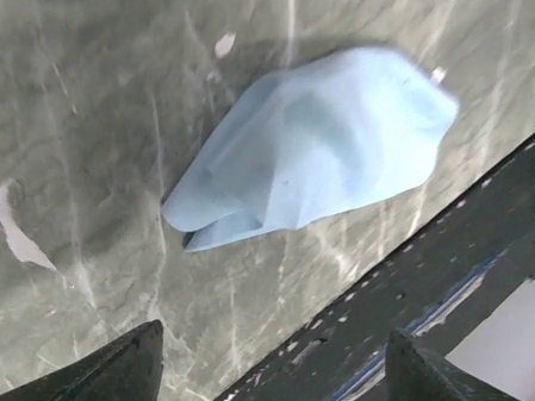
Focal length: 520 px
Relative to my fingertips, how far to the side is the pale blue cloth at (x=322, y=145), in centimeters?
right 1.6
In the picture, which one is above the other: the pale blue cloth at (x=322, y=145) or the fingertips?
the pale blue cloth at (x=322, y=145)
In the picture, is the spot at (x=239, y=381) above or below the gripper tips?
below
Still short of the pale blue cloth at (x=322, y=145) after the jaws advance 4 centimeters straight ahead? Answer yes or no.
yes
